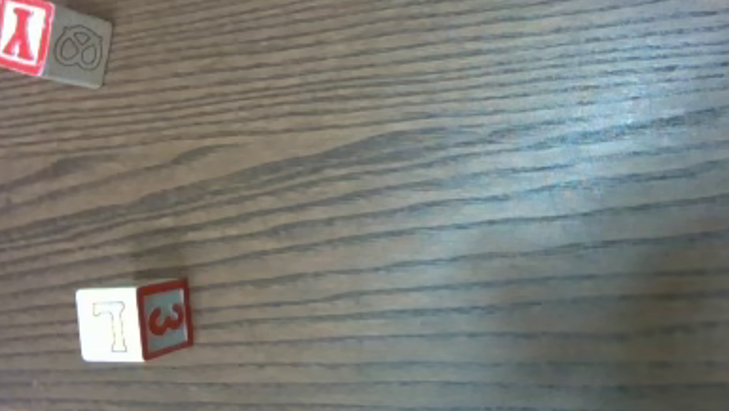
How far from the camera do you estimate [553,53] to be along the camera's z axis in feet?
0.675

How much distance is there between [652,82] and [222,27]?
0.167 metres

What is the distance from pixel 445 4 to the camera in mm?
221

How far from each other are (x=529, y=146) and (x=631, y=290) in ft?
0.195

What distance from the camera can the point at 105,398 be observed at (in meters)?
0.290

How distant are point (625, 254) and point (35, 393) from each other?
0.280 meters

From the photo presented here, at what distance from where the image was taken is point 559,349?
0.678 ft

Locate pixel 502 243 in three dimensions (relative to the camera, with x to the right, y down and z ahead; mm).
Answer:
(49, 13, 214)

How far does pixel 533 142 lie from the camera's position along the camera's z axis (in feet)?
0.686

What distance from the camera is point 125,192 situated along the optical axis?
11.06 inches

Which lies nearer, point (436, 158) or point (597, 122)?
point (597, 122)

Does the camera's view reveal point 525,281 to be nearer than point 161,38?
Yes

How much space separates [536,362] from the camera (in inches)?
8.26

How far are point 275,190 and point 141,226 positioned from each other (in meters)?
0.070

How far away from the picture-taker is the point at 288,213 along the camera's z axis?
248mm

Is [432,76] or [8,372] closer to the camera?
[432,76]

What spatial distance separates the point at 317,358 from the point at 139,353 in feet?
0.223

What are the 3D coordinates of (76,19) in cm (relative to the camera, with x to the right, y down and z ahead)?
(-11.7, -7.6, 26.4)

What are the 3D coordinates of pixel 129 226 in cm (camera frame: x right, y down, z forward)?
(-10.3, 0.9, 28.1)

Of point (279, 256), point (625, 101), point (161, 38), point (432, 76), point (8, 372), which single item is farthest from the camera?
point (8, 372)

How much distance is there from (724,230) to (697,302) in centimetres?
2.5

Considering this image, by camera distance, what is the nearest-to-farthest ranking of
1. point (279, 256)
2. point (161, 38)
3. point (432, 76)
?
point (432, 76) < point (279, 256) < point (161, 38)

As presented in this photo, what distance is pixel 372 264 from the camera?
0.769 ft
